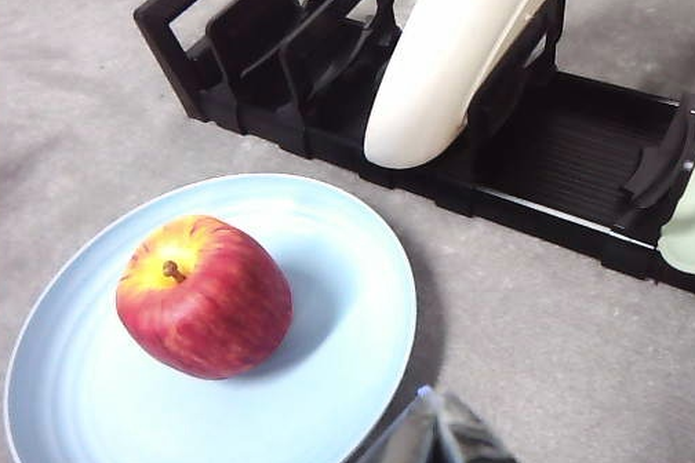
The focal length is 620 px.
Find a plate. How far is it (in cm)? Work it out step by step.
Location: (328, 375)
Opposite edges: (9, 367), (412, 339)
Apparent span = √((412 − 9)² + (367 − 339)²) = 404 px
True span ≈ 19.9 cm
Distance = focal length × true span ÷ apparent span = 620 × 19.9 ÷ 404 = 30.5 cm
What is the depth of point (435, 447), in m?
0.112
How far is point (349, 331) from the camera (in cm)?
31.4
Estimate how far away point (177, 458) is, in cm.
28.6
